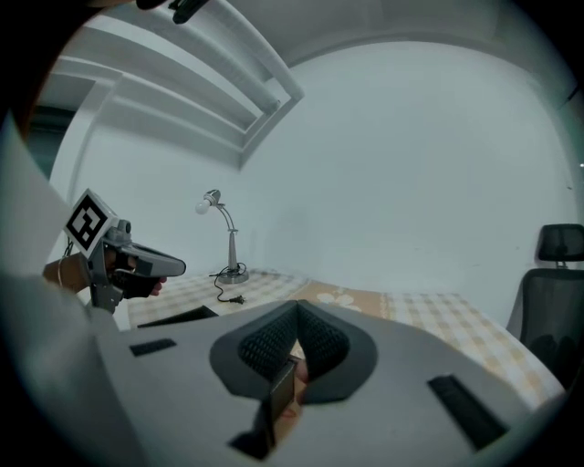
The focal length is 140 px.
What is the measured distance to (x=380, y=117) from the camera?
471 mm

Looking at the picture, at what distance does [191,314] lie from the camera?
0.18 metres

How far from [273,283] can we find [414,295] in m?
0.59

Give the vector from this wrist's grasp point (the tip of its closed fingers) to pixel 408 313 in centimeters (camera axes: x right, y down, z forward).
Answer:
(33.5, 18.5, 19.2)

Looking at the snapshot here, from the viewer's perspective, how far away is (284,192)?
722mm

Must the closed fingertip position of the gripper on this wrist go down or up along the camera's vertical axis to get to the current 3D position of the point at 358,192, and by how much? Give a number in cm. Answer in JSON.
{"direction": "up", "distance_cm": 21.8}

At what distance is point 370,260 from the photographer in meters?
0.51

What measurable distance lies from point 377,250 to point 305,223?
1.118 ft

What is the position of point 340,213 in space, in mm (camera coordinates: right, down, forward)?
(194, -78, 572)

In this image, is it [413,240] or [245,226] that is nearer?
[413,240]

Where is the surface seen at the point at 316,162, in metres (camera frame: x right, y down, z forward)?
(0.100, -0.343, 0.632)

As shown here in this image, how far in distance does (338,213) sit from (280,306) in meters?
0.54

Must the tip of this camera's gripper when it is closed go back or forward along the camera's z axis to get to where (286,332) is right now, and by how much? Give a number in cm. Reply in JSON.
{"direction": "back", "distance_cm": 2.5}

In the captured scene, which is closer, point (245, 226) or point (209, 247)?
point (209, 247)

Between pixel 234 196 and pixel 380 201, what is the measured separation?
2.897 feet

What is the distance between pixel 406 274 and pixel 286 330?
1.857 feet

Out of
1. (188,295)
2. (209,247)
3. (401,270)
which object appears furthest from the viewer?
(209,247)

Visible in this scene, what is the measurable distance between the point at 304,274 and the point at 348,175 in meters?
0.50

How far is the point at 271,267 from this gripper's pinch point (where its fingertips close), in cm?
67.5

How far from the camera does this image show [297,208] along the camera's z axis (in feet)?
2.23

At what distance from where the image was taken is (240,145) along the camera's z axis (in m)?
0.93

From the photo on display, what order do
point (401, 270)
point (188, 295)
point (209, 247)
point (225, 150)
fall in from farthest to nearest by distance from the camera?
1. point (225, 150)
2. point (209, 247)
3. point (401, 270)
4. point (188, 295)

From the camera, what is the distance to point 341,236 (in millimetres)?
569

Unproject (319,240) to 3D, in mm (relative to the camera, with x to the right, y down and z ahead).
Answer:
(109, 38, 617)

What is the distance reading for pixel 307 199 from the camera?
0.65 m

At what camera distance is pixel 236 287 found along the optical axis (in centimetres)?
53.3

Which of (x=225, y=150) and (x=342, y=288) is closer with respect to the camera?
(x=342, y=288)
